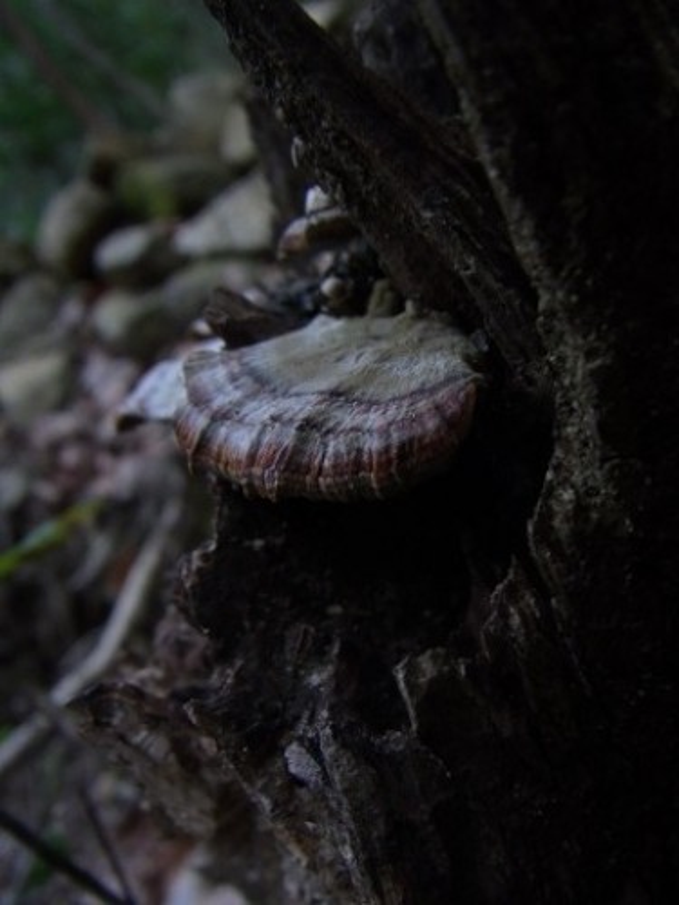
deeper object, pixel x=381, y=625 vs the stone at x=171, y=183: the stone at x=171, y=183
pixel x=564, y=256 depth (from camera): 34.5 cm
pixel x=272, y=460 observed depth: 36.7 cm
distance camera to pixel x=355, y=571: 39.2 cm
the stone at x=171, y=183 distance from pixel x=564, y=256: 81.9 cm
est. distance pixel x=355, y=571 to pixel x=381, y=625: 1.8 cm
